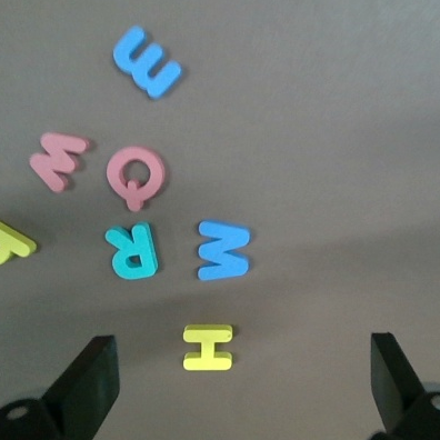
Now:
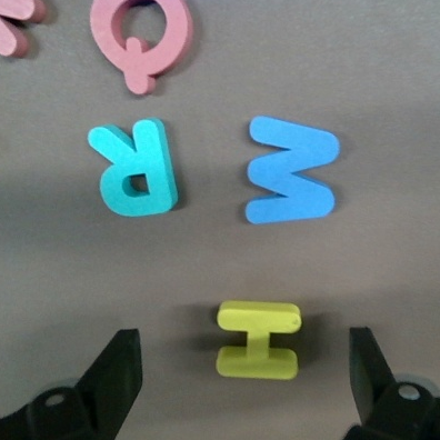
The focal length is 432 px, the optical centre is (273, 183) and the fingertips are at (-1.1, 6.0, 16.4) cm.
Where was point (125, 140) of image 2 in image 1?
[126, 236]
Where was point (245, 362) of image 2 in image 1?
[200, 361]
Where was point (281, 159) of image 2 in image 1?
[217, 244]
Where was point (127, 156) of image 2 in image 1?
[128, 245]
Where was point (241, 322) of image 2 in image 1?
[197, 337]
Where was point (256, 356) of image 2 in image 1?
[207, 356]
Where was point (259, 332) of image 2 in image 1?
[208, 342]
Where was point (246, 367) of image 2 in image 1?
[201, 364]
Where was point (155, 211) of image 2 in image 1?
[145, 275]
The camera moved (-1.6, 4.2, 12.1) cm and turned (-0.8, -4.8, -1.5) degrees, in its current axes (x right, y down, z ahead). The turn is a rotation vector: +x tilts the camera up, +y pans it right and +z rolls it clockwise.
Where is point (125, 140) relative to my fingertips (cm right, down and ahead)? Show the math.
Match in image 1: (126, 236)
Lens distortion: small
Corrected for the turn = (126, 236) rotated by (0.8, 4.8, 1.5) degrees = (164, 225)
Disparity in y = 225 - 140 = 85 px
Pixels from centre = 225 - 183 = 42 px
Depth = (focal length * move down - pixels from centre * move ahead) / disparity = (432 * 4.2 - 42 * 12.1) / 85 = (1814.4 - 508.2) / 85 = 1306.2 / 85 = 15.4 cm
Right of the camera = (x - centre x) * depth / focal length = (125 - 273) * 15.4 / 432 = -5.3 cm
Down from the camera = (y - centre y) * depth / focal length = (140 - 183) * 15.4 / 432 = -1.5 cm
Offset = (right, down, depth) - fingertips = (-5.3, -1.5, 15.4) - (-1.1, 6.0, 16.4) = (-4.2, -7.5, -1.0) cm
Between the fingers? no
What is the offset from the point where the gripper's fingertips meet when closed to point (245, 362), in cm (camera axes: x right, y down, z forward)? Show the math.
Match in image 1: (200, 361)
Lens distortion: small
Corrected for the turn = (200, 361) rotated by (0.8, 4.8, 1.5) degrees = (233, 351)
Disparity in x = 233 - 245 = -12 px
Pixels from centre = 233 - 273 = -40 px
Depth = (focal length * move right - pixels from centre * move ahead) / disparity = (432 * (-1.6) - (-40) * 12.1) / (-12) = (-691.2 - (-484)) / (-12) = -207.2 / (-12) = 17.3 cm
Right of the camera = (x - centre x) * depth / focal length = (245 - 273) * 17.3 / 432 = -1.1 cm
Down from the camera = (y - centre y) * depth / focal length = (362 - 183) * 17.3 / 432 = 7.2 cm
Offset = (right, down, depth) - fingertips = (-1.1, 7.2, 17.3) - (-1.1, 6.0, 16.4) = (0.0, 1.2, 0.9) cm
Between the fingers? maybe
